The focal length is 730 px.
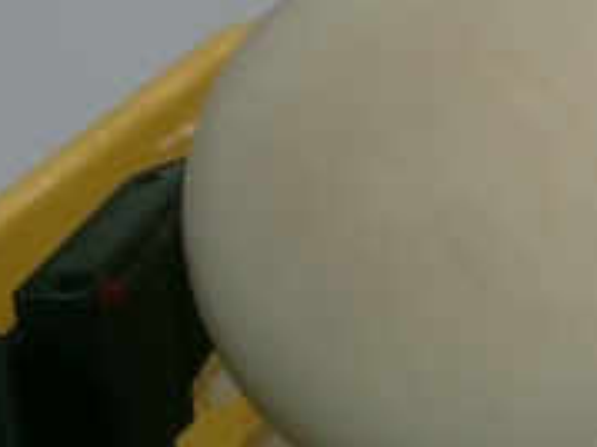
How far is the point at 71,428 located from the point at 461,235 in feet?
0.136

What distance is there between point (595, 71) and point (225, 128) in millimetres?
38

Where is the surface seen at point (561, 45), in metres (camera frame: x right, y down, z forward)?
(0.027, -0.018, 0.070)

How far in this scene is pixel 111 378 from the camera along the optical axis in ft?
0.233

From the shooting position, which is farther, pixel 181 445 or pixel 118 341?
pixel 181 445

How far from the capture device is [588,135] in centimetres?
6.7

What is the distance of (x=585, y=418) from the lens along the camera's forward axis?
0.061 meters

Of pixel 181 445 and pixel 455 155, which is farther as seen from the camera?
pixel 181 445

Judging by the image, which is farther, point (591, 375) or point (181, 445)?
point (181, 445)

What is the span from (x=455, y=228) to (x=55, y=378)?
0.040 meters

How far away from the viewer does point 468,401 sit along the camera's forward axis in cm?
6.3

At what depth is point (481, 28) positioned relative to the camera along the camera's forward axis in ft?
0.235

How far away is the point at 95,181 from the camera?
0.142m

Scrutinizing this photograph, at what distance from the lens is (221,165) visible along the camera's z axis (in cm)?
7.5

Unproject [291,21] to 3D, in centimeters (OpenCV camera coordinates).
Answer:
(-0.1, -2.2, 7.8)

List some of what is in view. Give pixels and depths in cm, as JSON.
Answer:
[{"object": "soap bar", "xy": [485, 221], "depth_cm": 6.7}, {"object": "yellow dish", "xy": [45, 218], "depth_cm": 14.1}]

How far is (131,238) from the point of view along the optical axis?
7.8cm
